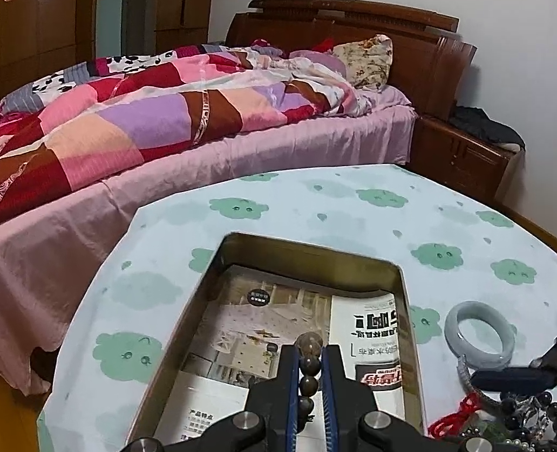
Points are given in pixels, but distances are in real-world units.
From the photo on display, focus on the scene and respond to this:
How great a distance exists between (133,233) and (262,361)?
214 mm

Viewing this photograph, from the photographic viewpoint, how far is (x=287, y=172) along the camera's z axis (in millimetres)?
462

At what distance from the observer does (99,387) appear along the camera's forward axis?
7.11 inches

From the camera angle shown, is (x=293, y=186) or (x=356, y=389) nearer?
(x=356, y=389)

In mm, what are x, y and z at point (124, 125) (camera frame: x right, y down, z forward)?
(-400, -269, 771)

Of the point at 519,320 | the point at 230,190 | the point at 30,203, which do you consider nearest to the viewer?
the point at 519,320

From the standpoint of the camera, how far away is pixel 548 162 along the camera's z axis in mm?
1360

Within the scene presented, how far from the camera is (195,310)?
22.0cm

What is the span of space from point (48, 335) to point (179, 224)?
0.64 metres

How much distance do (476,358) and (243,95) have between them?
106.3 cm

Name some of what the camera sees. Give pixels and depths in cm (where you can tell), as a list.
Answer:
- round table [346, 216]: 38.8 cm
- brown bead bracelet [308, 371]

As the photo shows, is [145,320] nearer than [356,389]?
No

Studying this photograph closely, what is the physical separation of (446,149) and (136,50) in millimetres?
3065

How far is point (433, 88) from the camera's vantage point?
154.0cm

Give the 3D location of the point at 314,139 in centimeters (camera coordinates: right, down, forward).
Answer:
(12.4, -30.6, 114.3)

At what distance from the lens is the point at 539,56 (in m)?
1.19

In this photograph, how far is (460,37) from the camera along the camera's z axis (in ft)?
4.90

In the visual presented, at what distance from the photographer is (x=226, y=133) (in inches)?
38.65
